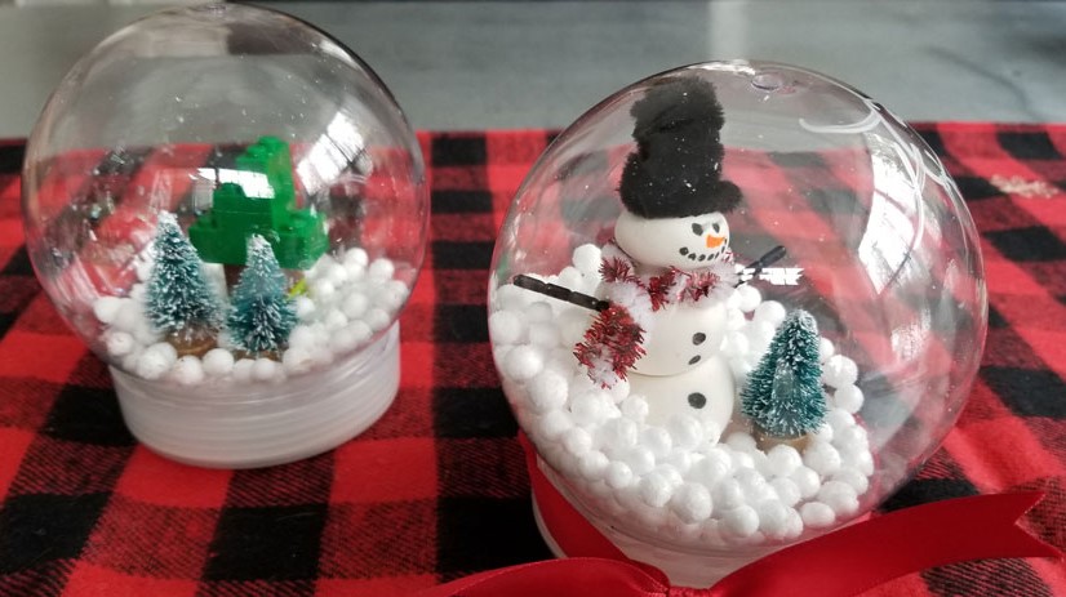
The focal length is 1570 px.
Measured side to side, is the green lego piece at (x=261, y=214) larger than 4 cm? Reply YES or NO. NO
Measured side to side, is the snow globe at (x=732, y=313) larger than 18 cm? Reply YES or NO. NO
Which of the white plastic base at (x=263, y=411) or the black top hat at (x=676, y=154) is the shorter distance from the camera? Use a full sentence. In the depth comparison of the white plastic base at (x=263, y=411) and the black top hat at (x=676, y=154), the closer one is the black top hat.
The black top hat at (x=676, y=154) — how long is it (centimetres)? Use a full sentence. The actual length of the black top hat at (x=676, y=154) is close to 2.8 cm.
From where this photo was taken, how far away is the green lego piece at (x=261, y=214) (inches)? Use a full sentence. The camera sees the green lego piece at (x=261, y=214) at a depth of 14.5 in.
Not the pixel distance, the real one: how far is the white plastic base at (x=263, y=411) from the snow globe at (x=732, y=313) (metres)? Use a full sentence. Measured in 3D, the distance from the white plastic base at (x=263, y=411) to the snow globe at (x=732, y=313) is 0.110 m.
